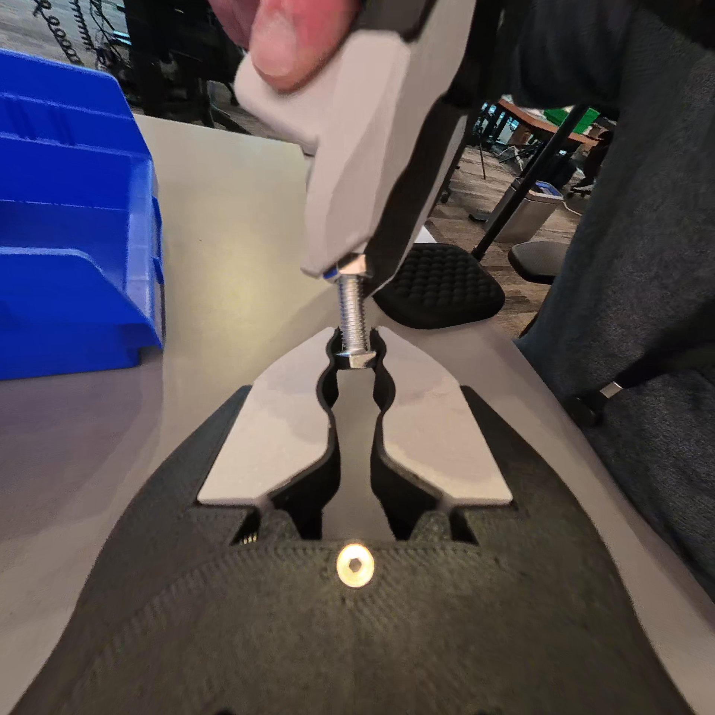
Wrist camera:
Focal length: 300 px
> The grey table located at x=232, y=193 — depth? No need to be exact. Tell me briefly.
Around 36 cm.
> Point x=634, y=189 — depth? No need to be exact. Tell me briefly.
Around 23 cm.
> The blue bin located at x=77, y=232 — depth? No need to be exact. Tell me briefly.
Around 26 cm.
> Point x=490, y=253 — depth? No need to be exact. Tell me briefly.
Around 223 cm.
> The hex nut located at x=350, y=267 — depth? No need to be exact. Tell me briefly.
Around 10 cm.
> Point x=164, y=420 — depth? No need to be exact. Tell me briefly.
Around 19 cm.
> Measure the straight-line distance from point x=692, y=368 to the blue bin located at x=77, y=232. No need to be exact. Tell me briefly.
50 cm
